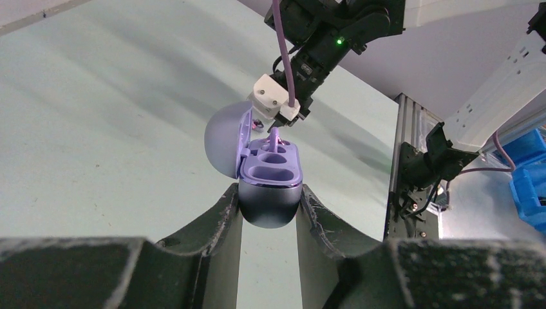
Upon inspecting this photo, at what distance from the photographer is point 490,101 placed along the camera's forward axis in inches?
16.62

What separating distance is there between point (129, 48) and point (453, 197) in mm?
761

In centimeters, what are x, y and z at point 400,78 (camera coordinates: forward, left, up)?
(79.0, -35.8, 21.9)

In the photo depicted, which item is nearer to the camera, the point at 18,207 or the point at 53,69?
the point at 18,207

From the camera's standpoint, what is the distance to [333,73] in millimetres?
736

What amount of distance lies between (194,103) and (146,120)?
9.2 cm

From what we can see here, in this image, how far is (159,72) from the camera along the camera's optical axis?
19.82 inches

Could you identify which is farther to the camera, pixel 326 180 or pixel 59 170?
pixel 326 180

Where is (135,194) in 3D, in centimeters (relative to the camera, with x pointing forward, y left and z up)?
(37.3, 18.9, -5.4)

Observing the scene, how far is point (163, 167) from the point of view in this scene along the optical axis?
0.408 metres

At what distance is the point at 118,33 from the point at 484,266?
630 mm

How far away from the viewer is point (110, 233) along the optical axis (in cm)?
33.6

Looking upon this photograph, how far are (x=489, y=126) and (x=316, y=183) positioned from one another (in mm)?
294

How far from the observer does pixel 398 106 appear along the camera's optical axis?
777 millimetres

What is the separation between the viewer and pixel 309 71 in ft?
1.276

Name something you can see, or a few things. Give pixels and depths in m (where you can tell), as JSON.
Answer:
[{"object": "open purple charging case", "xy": [270, 174], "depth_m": 0.122}, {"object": "small purple stem", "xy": [275, 136]}]

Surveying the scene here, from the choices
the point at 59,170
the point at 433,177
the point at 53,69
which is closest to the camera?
the point at 59,170

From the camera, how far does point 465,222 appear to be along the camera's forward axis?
24.13 inches
